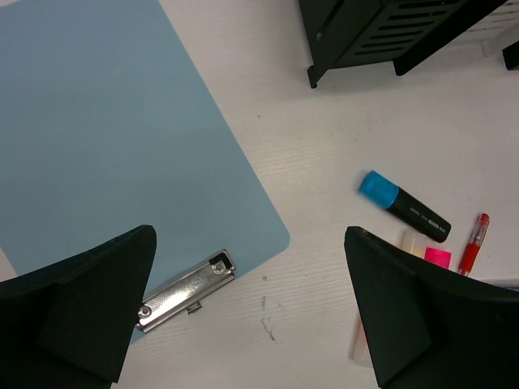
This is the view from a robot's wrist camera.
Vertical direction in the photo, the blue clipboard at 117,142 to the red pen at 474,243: down.
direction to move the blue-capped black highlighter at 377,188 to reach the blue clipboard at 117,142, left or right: left
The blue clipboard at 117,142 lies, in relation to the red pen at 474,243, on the left side of it in the image.
